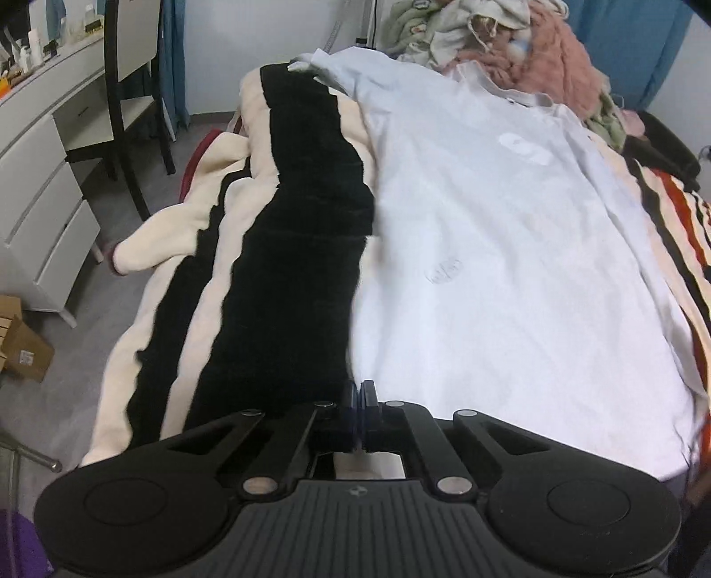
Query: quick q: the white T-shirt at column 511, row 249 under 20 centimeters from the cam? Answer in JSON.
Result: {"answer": false}
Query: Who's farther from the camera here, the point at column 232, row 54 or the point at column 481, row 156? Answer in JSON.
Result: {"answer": "point at column 232, row 54"}
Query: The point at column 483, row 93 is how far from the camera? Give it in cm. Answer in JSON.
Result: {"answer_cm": 51.0}
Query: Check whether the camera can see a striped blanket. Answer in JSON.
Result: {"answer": true}
